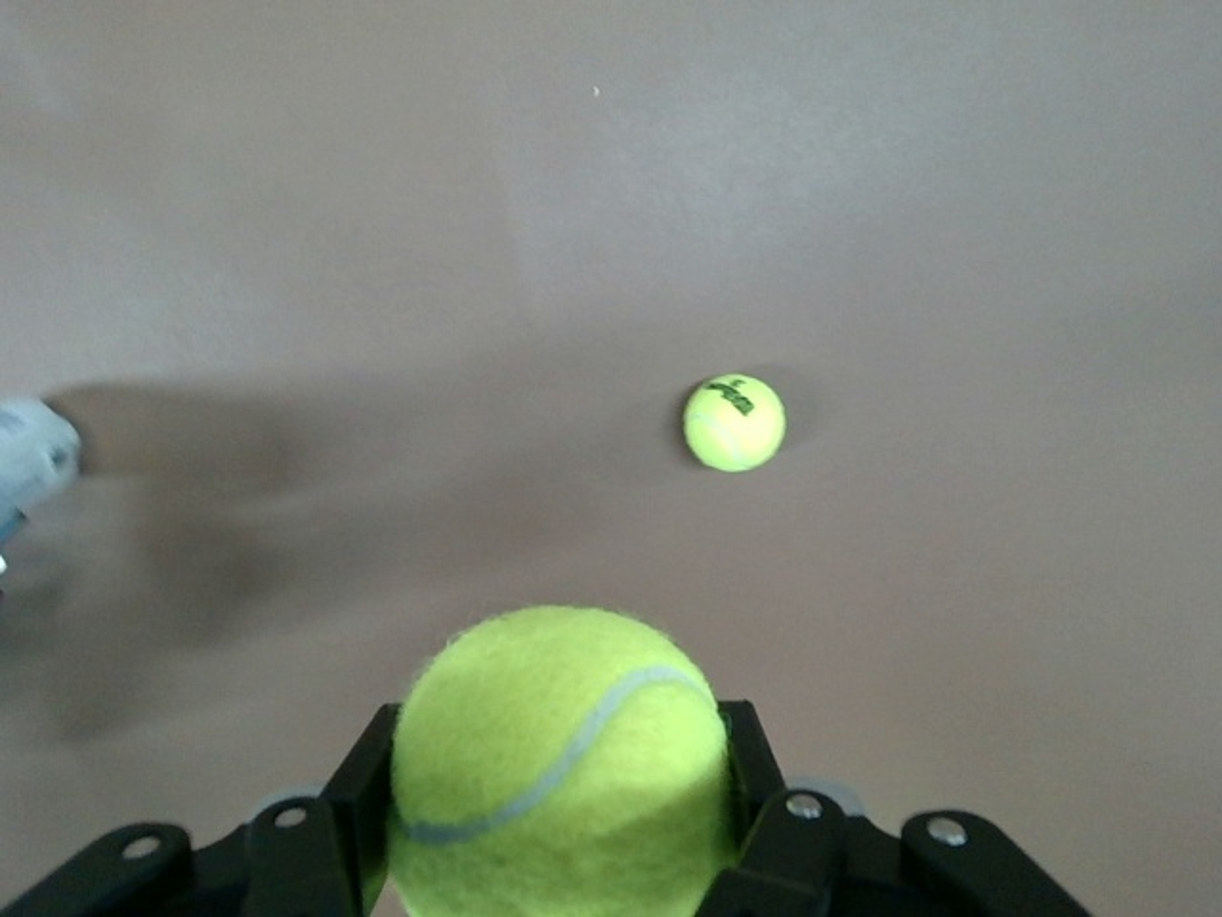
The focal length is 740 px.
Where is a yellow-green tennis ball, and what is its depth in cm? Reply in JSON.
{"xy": [562, 759], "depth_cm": 11.1}
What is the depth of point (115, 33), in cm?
48.2
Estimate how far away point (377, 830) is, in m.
0.129
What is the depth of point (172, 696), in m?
0.615
